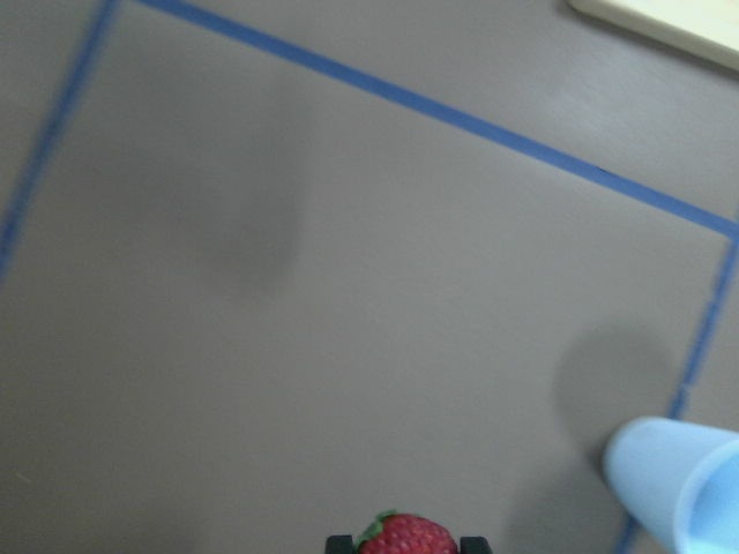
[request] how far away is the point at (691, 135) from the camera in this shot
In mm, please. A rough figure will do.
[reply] The depth is 332 millimeters.
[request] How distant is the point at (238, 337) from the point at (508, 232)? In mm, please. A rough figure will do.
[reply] Straight line: 169 millimeters.
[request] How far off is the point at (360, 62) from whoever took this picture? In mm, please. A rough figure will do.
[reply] Close to 311 millimeters.
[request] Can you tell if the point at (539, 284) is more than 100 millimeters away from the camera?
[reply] Yes.
